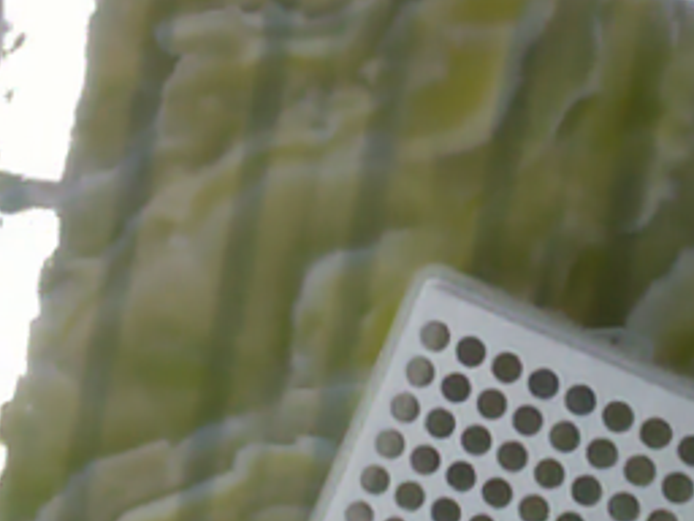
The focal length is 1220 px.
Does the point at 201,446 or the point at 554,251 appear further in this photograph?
the point at 201,446

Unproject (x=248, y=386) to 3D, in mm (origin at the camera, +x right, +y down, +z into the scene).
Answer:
(-31, 40, 392)

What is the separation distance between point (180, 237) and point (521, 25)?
127 mm

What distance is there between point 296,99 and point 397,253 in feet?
0.19

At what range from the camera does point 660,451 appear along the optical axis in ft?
1.00

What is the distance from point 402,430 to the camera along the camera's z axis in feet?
1.05

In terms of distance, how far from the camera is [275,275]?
39.0cm

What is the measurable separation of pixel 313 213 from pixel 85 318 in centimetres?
8.3

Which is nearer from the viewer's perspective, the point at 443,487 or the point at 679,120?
the point at 443,487

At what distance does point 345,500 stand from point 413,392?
1.34 inches

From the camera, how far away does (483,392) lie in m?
0.32

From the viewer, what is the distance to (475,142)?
1.229 feet

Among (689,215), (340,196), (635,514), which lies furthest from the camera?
(340,196)

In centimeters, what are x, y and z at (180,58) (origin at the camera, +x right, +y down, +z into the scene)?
(-5.3, -6.5, 40.0)

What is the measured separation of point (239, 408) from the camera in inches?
15.45

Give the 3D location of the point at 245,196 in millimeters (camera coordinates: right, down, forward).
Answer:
(-32, -20, 393)

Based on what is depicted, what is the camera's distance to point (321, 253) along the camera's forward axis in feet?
1.27

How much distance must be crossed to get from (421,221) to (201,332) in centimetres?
7.9

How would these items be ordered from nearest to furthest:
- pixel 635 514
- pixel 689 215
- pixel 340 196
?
pixel 635 514 → pixel 689 215 → pixel 340 196

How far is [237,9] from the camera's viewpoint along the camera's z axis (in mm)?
396

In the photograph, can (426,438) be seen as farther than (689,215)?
No

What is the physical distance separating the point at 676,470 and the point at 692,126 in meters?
0.11

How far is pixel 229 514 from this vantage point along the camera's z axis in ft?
1.29
